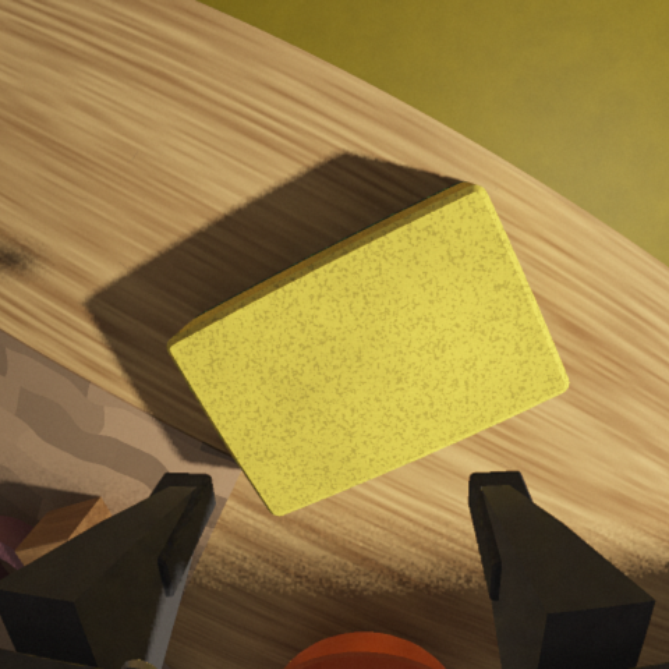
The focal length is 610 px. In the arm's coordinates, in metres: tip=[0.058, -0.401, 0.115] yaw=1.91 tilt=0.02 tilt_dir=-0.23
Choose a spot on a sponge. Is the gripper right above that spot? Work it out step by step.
Sponge: at (372, 351)
Going straight down, the gripper lands at: (359, 363)
Error right in the image ≈ 0.004 m
Error up in the image ≈ 0.004 m
Image right, in the arm's axes = (cos(yaw), sin(yaw)) = (cos(1.91), sin(1.91)) = (-0.333, 0.943)
Image up, in the arm's axes = (-sin(yaw), cos(yaw)) = (-0.943, -0.333)
Move = error right × image right + error up × image up = 0.004 × (-0.333, 0.943) + 0.004 × (-0.943, -0.333) = (-0.005, 0.002) m
Goal = tip + move = (0.058, -0.401) + (-0.005, 0.002) = (0.053, -0.399) m
Distance to move = √((-0.005)² + 0.002²) = 0.005 m
Lined up (within 0.02 m)? 0.005 < 0.02, so yes
